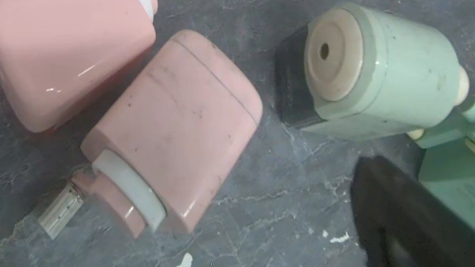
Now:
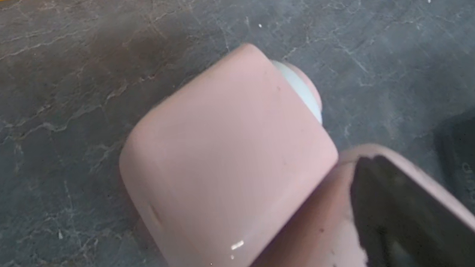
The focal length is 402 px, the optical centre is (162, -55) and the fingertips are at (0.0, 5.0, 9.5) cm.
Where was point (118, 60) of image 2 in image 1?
out of view
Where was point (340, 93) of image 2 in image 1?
[204, 12]
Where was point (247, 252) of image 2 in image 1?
[60, 96]
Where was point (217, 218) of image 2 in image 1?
[42, 71]
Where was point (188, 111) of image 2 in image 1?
out of view
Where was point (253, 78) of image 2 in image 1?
out of view
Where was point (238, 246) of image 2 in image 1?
[52, 90]
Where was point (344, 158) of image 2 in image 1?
[161, 40]
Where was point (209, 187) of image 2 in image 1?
[39, 47]
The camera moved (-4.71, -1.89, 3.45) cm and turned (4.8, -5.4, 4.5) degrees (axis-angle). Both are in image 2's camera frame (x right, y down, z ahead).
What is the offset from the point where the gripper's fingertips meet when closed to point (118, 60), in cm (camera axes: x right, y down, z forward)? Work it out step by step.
Same point in image 1: out of view, so can't triangulate
Depth by eye ≈ 23.2 cm
Right of the camera ≈ -2.5 cm
Down from the camera ≈ 6.2 cm
From the fingertips = (right, down, depth) - fingertips = (-2.5, 6.2, 23.2) - (0.0, 5.0, 9.5) = (-2.5, 1.2, 13.7) cm
Between the fingers? no
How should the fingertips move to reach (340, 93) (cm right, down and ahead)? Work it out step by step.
Same point in image 1: (204, 12)
Lens distortion: small
Corrected for the turn = (204, 12) rotated by (-4.8, 5.4, -4.5) degrees = (251, 43)
Parallax in x = 251 - 340 = -89 px
Pixels from centre = 251 - 162 = 89 px
Depth = (focal length · move right - pixels from centre · move ahead) / parallax = (402 · (-4.71) - 89 · 3.45) / (-89) = (-1893.42 - 307.05) / (-89) = -2200.47 / (-89) = 24.7 cm
Right of the camera ≈ 10.9 cm
Down from the camera ≈ 8.5 cm
From the fingertips = (right, down, depth) - fingertips = (10.9, 8.5, 24.7) - (0.0, 5.0, 9.5) = (10.9, 3.5, 15.2) cm
Between the fingers? no
